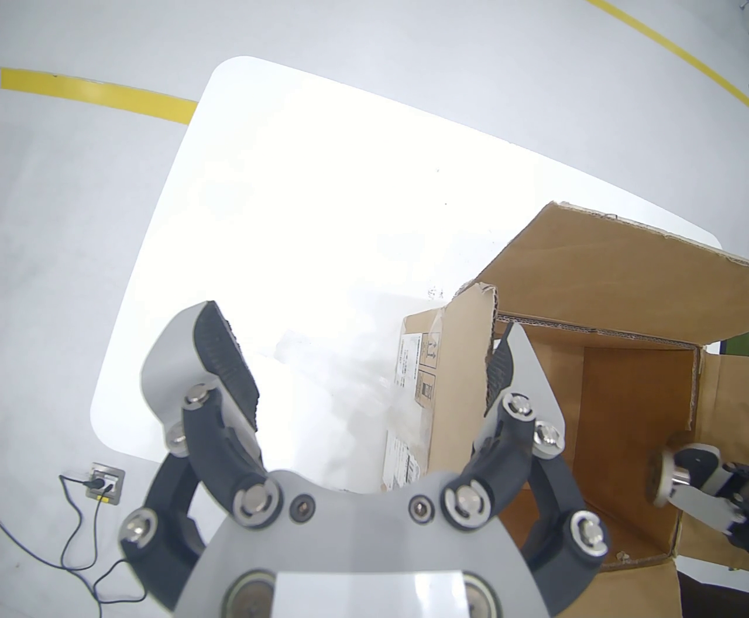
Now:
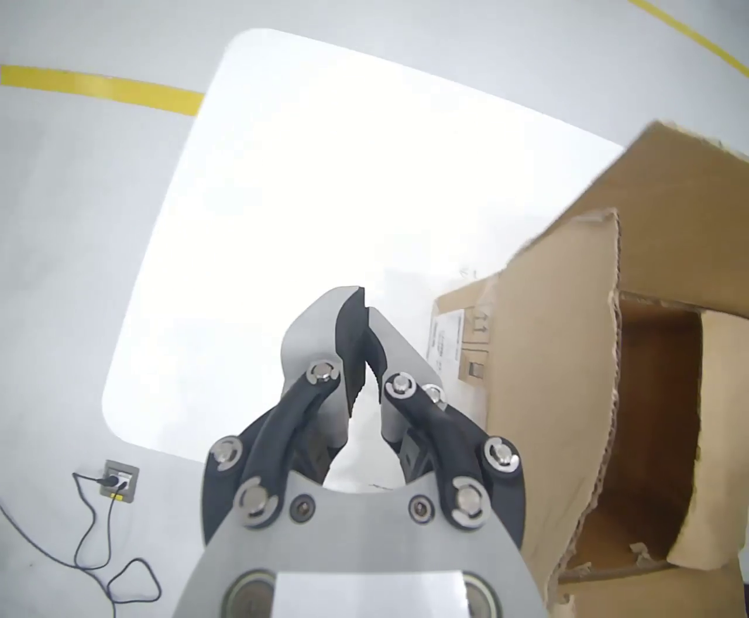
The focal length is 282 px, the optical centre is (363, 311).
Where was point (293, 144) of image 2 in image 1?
[275, 170]
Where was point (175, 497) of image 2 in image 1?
hidden
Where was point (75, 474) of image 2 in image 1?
[61, 476]
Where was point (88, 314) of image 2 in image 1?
[78, 318]
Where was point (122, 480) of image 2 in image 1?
[108, 482]
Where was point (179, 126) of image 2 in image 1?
[172, 134]
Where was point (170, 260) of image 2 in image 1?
[156, 277]
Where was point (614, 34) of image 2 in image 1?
[602, 51]
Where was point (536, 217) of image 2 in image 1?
[503, 241]
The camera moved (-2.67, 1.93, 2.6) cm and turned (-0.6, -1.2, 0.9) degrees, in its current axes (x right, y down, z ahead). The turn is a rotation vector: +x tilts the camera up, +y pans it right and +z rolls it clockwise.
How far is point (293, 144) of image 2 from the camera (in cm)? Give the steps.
Same point in image 1: (275, 170)
Lens distortion: small
Without the rotation = (275, 170) rotated by (0.6, 1.2, -0.9) degrees = (279, 169)
Shift in y = 169 - 144 = 25 px
Pixels from centre = 169 - 311 = -142 px
Depth = (focal length * move down - pixels from centre * move ahead) / shift = (282 * 1.93 - (-142) * 2.6) / 25 = (544.26 - (-369.2)) / 25 = 913.46 / 25 = 36.5 cm
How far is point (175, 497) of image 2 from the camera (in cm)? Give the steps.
Same point in image 1: hidden, so can't triangulate
Depth by eye: about 86.4 cm
